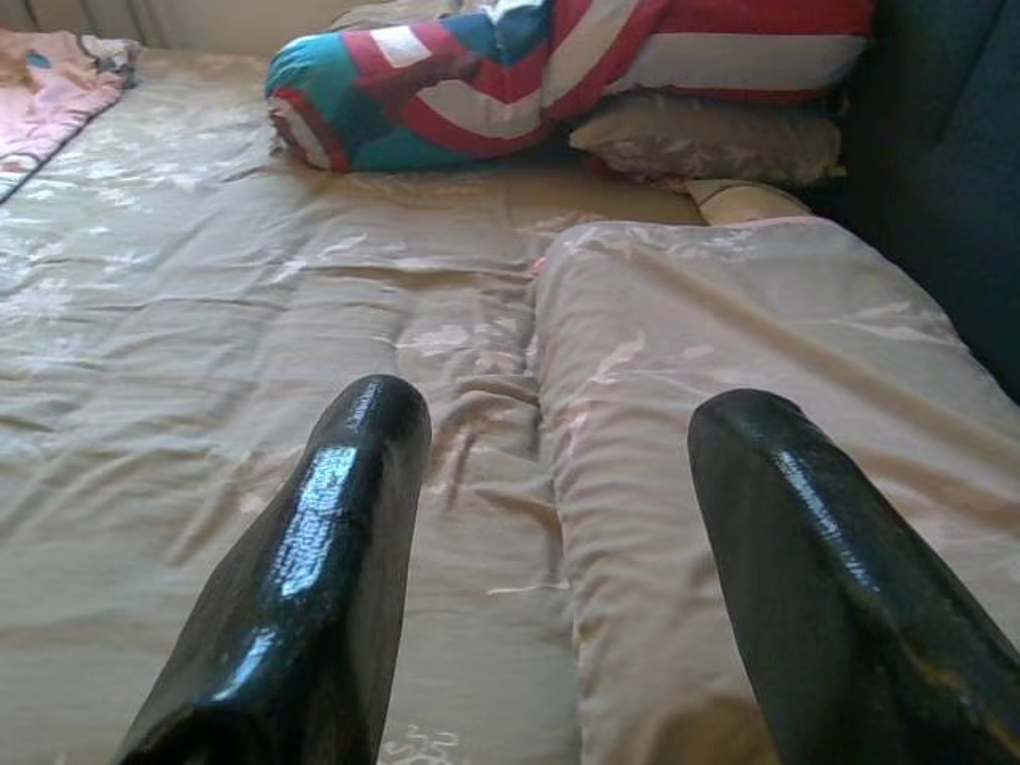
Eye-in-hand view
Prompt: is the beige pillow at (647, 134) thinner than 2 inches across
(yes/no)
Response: No

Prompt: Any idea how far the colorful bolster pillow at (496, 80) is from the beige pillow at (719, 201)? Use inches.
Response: About 14.8 inches

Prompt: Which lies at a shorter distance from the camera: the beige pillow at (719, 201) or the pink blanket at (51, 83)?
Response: The beige pillow

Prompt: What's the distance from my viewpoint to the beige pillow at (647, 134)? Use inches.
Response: About 37.7 inches

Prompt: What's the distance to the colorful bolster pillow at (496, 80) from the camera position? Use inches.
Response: About 37.1 inches

